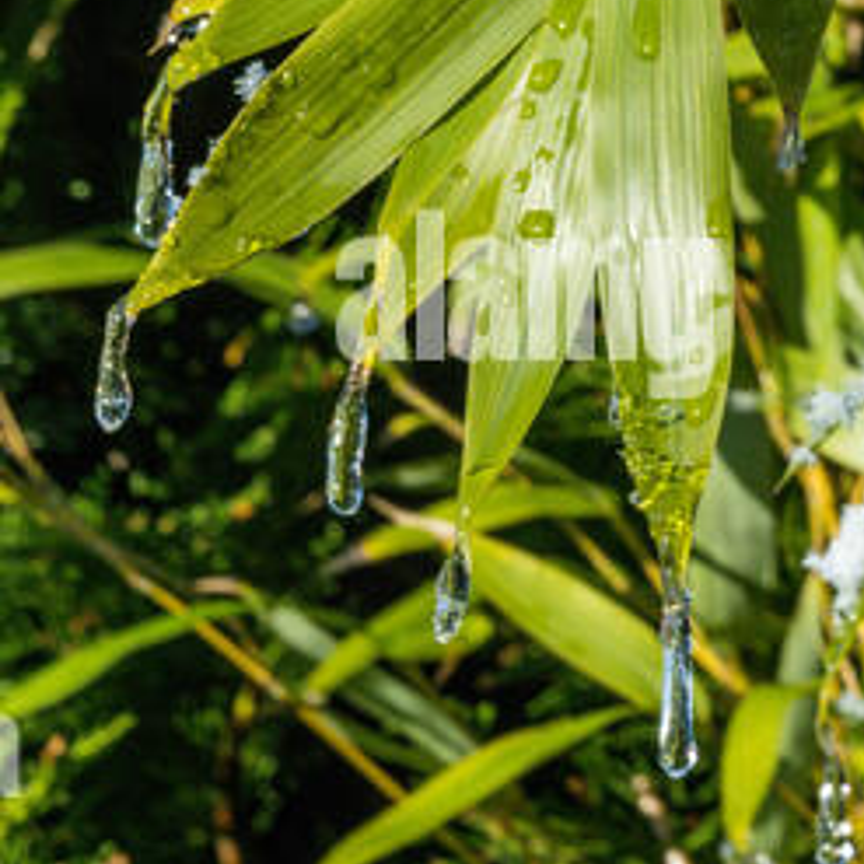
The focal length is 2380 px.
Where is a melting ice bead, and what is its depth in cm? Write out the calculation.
Pixel: (676, 687)
Opposite edges: (673, 582), (676, 778)
Size in the image = sqrt((676 - 673)**2 + (778 - 582)**2) = 196 px
Real size ~ 2.9 cm
Depth = focal length * real size / size in the image = 2380 * 2.9 / 196 = 35.2 cm
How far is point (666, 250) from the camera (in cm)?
30.4
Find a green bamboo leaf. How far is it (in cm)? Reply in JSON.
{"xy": [666, 190], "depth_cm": 30.4}
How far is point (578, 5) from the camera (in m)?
0.313
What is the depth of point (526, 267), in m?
0.311
